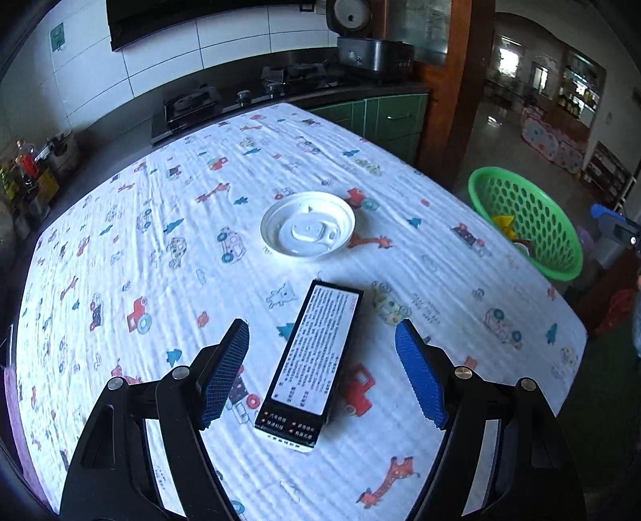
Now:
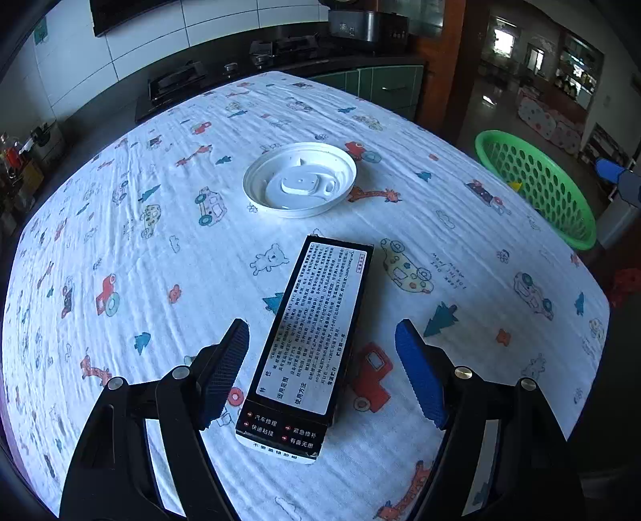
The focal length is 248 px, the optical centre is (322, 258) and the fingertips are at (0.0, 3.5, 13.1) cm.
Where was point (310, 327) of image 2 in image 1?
[313, 351]
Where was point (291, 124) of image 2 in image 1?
[301, 168]
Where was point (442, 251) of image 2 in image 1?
[423, 292]
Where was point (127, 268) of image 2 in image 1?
[158, 294]
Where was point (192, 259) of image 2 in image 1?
[217, 291]
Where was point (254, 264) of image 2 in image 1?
[269, 299]
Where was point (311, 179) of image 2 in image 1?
[317, 227]
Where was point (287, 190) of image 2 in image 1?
[296, 236]
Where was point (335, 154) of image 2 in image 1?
[338, 204]
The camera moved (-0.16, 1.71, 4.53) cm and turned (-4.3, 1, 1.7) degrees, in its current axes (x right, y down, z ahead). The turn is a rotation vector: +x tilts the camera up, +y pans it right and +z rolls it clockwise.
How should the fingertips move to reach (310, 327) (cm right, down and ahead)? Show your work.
Match in image 1: (313, 351)
Lens distortion: small
Without the rotation = (313, 351) rotated by (4.3, -1, -1.7) degrees = (311, 331)
Parallax in y = 331 - 327 = 4 px, too small to triangulate
Estimated depth ≈ 12.6 cm
Right of the camera = (x - centre x) × depth / focal length = (310 - 322) × 12.6 / 248 = -0.6 cm
Down from the camera = (y - centre y) × depth / focal length = (327 - 258) × 12.6 / 248 = 3.5 cm
Offset = (right, down, depth) - fingertips = (-0.6, 3.5, 12.6) - (0.0, 3.5, 13.1) = (-0.6, 0.0, -0.5) cm
Between the fingers? yes
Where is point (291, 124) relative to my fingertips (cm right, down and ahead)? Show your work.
Match in image 1: (301, 168)
Lens distortion: too large to triangulate
Estimated depth ≈ 28.4 cm
Right of the camera ≈ -4.0 cm
Down from the camera ≈ -17.2 cm
Offset = (right, down, depth) - fingertips = (-4.0, -17.2, 28.4) - (0.0, 3.5, 13.1) = (-4.0, -20.7, 15.3) cm
Between the fingers? no
